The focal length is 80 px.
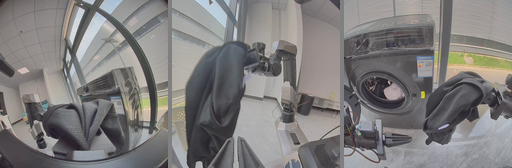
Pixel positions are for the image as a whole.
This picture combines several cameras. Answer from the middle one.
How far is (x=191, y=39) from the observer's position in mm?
739

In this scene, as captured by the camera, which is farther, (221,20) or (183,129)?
(221,20)

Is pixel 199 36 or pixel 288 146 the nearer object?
pixel 288 146

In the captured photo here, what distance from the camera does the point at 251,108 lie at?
1.759m

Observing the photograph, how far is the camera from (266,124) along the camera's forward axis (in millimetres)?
1223

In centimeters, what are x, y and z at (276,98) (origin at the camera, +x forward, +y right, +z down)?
(266.0, 65.9, 45.5)

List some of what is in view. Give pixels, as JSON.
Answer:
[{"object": "hanging black garment", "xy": [215, 99]}]

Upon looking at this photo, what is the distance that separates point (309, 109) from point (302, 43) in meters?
1.469

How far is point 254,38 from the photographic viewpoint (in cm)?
218.1

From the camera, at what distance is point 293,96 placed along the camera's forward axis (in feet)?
1.494

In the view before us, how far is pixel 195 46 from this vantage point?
2.676 ft

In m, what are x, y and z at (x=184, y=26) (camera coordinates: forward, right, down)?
(0.586, -0.705, -0.656)

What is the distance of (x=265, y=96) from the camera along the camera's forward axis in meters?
2.658

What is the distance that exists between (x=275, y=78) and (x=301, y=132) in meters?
2.222

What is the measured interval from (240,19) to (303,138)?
242.4cm

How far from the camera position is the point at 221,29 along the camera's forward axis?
1394 mm

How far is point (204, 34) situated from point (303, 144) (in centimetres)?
149.2

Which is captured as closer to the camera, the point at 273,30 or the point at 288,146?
the point at 288,146
